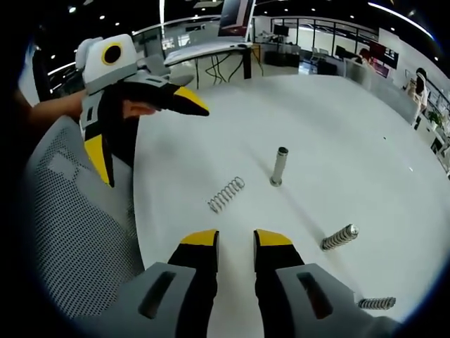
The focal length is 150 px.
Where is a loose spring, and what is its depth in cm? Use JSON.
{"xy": [226, 195], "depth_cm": 18.7}
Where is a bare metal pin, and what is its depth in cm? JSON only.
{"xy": [279, 167], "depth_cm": 16.5}
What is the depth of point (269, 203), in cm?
17.4
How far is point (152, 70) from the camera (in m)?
1.54
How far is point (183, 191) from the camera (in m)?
0.19
